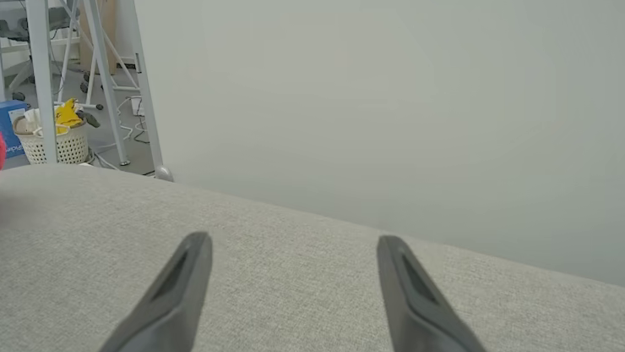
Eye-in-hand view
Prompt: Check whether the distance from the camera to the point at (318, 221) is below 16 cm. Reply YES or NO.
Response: NO

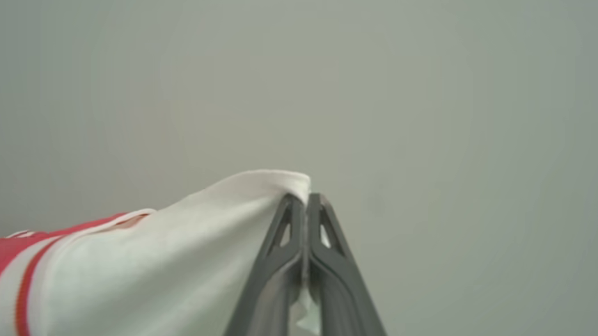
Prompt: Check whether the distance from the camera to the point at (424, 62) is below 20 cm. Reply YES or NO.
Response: NO

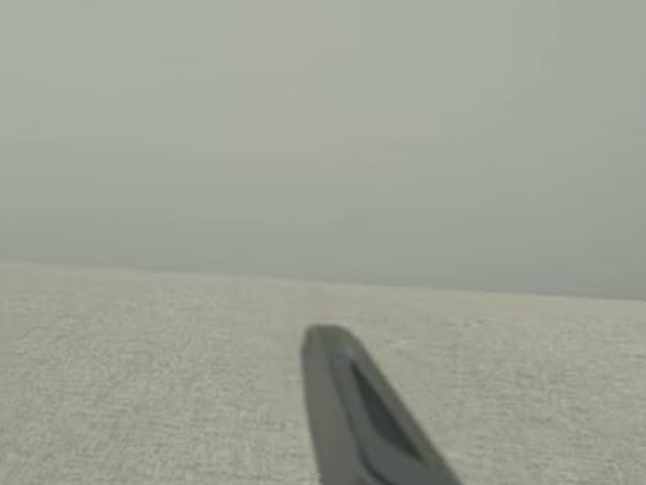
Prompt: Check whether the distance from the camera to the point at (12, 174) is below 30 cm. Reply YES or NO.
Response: NO

